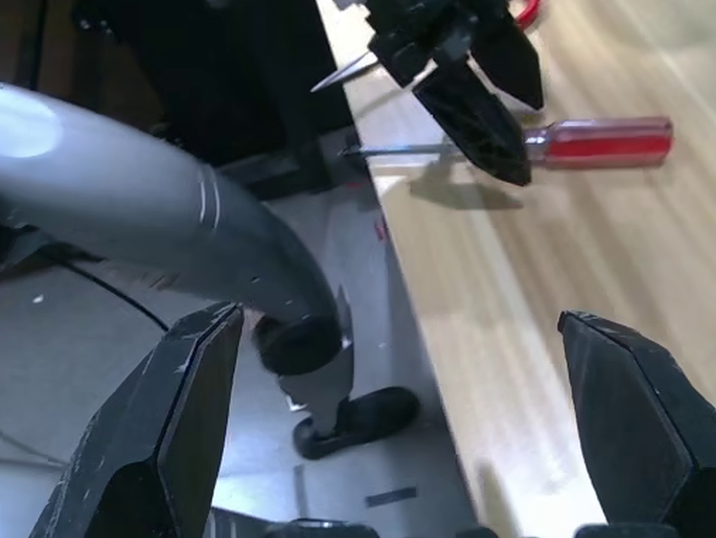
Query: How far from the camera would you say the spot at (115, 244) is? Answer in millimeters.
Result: 390 millimeters
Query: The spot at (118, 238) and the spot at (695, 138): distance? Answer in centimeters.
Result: 36.5 centimeters
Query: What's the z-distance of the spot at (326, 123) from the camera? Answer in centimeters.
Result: 119.8 centimeters
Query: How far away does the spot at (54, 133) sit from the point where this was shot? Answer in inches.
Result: 13.6 inches
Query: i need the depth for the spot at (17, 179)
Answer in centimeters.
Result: 33.2 centimeters
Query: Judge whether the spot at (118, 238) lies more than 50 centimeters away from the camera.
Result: no
